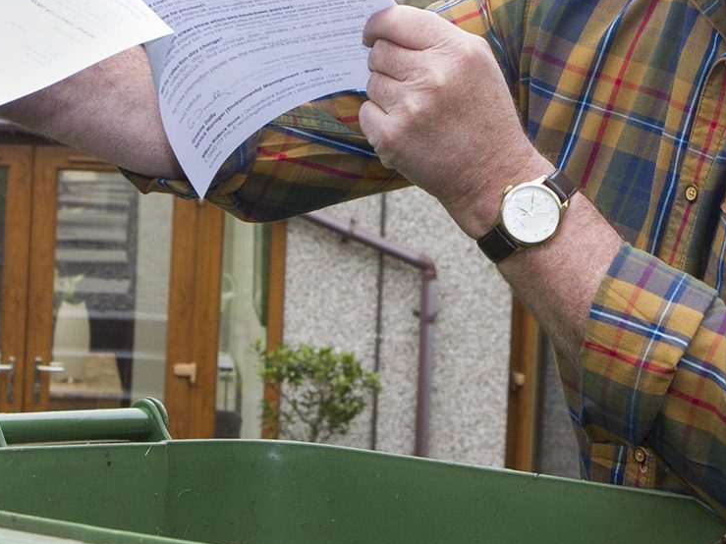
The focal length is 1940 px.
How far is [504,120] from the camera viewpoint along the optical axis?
189 cm

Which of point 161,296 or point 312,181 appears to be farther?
point 161,296

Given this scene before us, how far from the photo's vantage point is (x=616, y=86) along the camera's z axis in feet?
7.35

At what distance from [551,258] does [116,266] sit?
822 cm

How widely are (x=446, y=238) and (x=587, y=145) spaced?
738 centimetres

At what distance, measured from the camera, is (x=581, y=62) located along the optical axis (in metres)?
2.28

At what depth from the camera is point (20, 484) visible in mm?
2197

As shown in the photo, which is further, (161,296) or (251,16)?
(161,296)

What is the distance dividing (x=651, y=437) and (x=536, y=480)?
0.33 meters

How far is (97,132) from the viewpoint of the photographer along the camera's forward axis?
94.9 inches

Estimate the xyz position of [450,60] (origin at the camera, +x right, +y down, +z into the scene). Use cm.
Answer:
(9, -21, 189)

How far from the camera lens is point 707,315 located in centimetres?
180

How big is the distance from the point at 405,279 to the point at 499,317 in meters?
0.52

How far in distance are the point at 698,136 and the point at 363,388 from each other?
7.36 metres

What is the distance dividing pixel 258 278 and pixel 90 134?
7.49 meters

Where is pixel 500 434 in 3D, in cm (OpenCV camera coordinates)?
(68, 81, 974)

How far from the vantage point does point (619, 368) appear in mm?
1784

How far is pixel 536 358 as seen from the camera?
10.3m

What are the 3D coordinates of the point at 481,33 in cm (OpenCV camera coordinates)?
(15, -30, 239)

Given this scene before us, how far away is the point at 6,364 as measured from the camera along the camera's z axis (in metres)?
9.72
